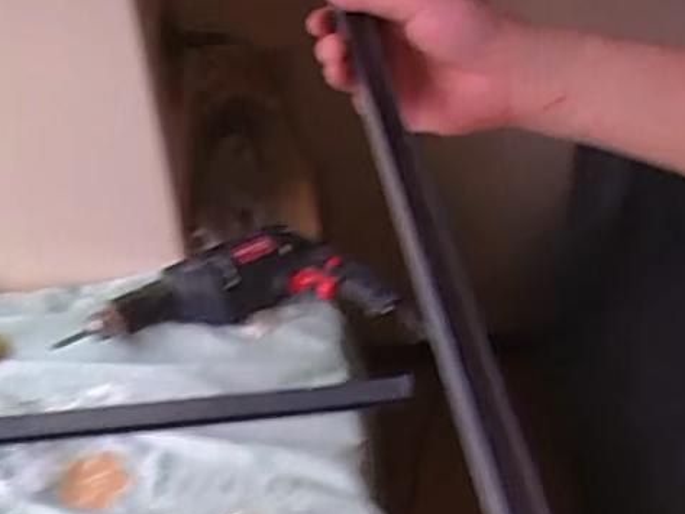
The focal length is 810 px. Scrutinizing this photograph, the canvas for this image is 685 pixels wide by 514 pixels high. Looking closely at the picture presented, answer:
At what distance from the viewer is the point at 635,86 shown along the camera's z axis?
0.462 metres

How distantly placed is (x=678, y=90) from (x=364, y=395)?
1.413 feet

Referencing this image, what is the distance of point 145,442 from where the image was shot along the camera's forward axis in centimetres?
74.9

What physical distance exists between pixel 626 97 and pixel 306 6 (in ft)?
2.276

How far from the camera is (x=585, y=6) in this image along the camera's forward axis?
128.7 centimetres

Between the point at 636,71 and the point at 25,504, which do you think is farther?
the point at 25,504

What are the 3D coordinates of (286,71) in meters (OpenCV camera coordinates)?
(-0.090, -0.292, 1.268)

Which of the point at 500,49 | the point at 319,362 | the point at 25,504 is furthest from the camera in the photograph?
the point at 319,362

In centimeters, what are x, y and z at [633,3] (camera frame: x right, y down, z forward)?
(46.3, -40.4, 129.7)

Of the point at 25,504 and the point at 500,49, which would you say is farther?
the point at 25,504

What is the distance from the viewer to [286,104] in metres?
1.307

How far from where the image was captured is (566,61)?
45.9cm

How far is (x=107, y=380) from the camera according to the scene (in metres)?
0.794

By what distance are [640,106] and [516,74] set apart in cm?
7.4

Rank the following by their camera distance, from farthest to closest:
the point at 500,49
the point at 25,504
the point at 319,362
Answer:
the point at 319,362
the point at 25,504
the point at 500,49

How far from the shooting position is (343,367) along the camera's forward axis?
815 millimetres

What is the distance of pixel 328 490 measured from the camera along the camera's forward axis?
705mm

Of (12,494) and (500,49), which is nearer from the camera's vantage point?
(500,49)

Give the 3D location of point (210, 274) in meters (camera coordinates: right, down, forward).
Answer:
(-0.136, 0.018, 0.829)

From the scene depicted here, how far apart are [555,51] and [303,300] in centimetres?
48.0

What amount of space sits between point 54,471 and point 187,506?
131 mm

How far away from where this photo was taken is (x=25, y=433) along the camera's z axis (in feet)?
2.470

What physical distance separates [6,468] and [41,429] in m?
0.049
